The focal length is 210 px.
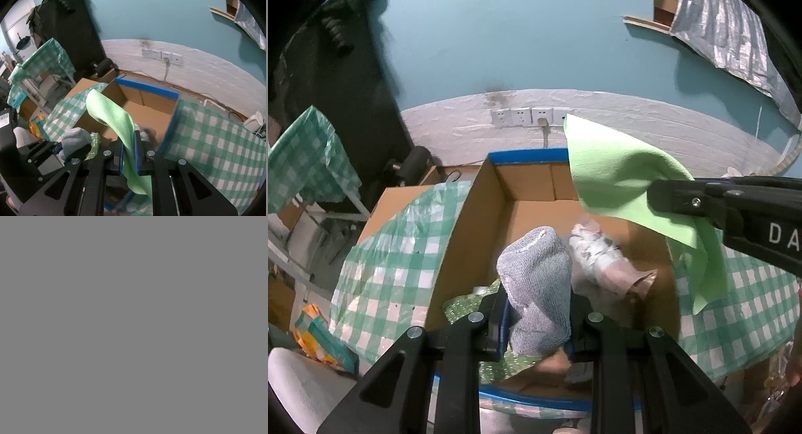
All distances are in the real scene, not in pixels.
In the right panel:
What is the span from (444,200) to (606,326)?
40.3 centimetres

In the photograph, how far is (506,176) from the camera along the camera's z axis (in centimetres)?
33.4

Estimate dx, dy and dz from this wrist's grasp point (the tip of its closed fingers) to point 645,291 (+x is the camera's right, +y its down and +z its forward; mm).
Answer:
(114, 32, 49)

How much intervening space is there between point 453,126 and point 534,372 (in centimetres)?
96.5

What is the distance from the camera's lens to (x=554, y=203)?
14.36 inches

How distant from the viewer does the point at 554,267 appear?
88mm

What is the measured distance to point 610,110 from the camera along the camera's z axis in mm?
660

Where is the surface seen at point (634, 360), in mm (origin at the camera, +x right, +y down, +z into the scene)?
(41, 55, 63)

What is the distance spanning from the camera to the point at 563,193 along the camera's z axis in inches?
13.87

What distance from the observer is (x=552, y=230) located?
10.0 cm

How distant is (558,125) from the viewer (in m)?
0.76

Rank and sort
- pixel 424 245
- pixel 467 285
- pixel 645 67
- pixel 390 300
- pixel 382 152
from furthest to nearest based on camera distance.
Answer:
1. pixel 382 152
2. pixel 645 67
3. pixel 424 245
4. pixel 390 300
5. pixel 467 285

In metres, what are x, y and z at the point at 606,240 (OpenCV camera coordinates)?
(0.082, 0.017, 0.223)

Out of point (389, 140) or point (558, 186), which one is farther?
point (389, 140)

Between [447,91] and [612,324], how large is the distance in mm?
940

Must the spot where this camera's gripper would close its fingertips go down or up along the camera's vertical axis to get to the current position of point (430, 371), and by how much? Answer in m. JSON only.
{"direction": "down", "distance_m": 0.022}

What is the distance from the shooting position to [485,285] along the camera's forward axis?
29.5 centimetres

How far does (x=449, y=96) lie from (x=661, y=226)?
91.9 centimetres

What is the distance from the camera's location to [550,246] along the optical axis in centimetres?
9.1

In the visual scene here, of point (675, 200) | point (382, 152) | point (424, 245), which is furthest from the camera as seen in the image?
point (382, 152)

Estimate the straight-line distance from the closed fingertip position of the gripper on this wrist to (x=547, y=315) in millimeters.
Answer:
56

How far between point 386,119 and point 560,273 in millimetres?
1052

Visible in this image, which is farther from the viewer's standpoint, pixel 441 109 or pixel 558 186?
pixel 441 109

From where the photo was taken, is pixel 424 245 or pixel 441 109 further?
pixel 441 109

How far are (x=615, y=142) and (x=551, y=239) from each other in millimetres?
59

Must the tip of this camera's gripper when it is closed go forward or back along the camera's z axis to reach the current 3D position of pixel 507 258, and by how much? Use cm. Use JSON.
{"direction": "back", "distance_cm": 4.1}

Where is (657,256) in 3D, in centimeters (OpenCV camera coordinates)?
(12.9, 3.2, 18.5)
